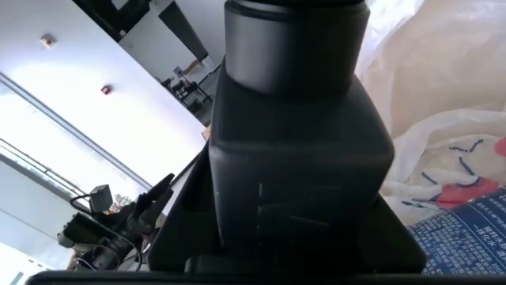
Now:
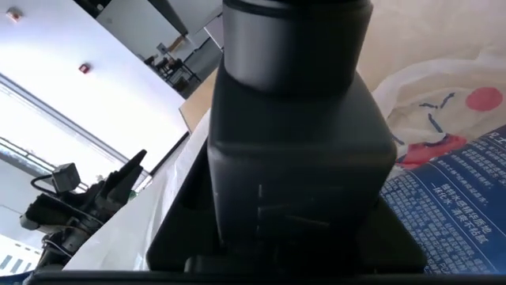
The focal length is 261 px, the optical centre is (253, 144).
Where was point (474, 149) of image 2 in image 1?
out of view
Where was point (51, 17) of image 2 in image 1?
[79, 42]
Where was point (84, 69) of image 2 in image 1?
[106, 90]
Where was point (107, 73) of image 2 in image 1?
[127, 94]
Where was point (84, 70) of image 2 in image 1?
[105, 92]
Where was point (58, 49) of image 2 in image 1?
[83, 71]
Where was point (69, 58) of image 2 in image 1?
[92, 80]
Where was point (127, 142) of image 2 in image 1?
[141, 160]
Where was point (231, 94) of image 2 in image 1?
on the gripper
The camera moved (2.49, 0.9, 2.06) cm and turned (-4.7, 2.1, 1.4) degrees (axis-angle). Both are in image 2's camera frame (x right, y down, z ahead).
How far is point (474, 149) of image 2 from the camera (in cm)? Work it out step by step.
Match in image 1: out of view, so can't triangulate
Estimated depth ≈ 12.7 cm
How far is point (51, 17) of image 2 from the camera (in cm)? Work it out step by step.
Match in image 1: (79, 42)
Lens distortion: small
Corrected for the turn = (79, 42) rotated by (4.7, -2.1, -1.4) degrees = (55, 18)
Shift in x = 55 - 51 = 4 px, too small to triangulate
Estimated depth ≈ 256.5 cm
